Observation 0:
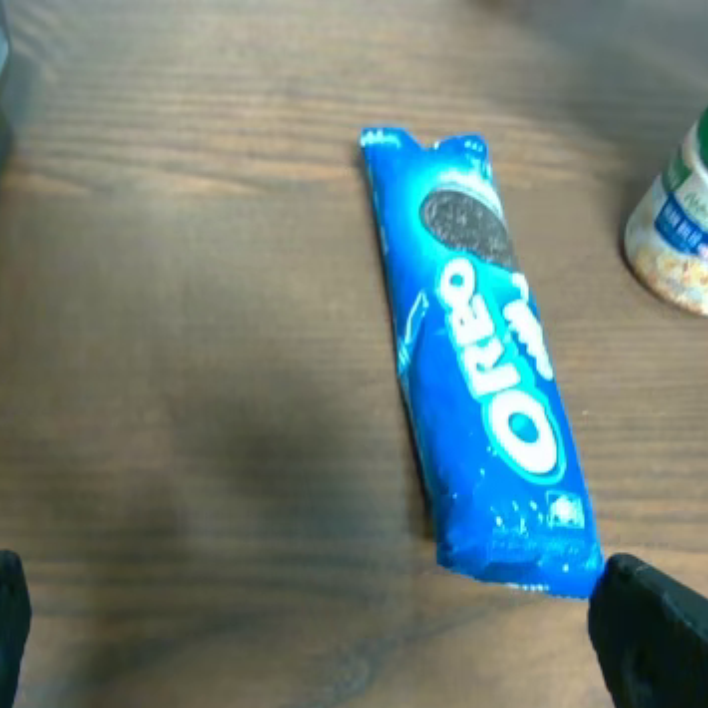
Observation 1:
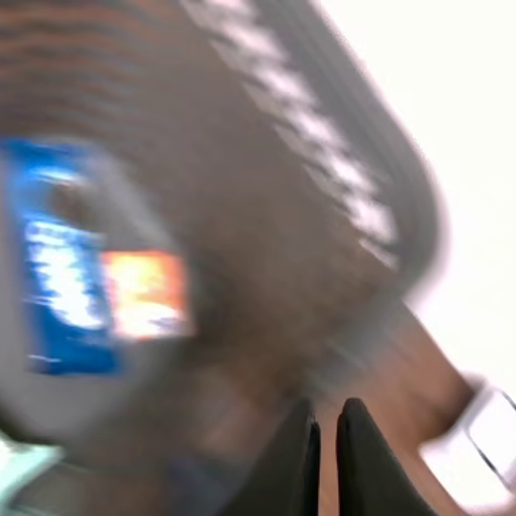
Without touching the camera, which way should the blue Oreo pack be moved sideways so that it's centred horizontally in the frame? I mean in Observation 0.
left

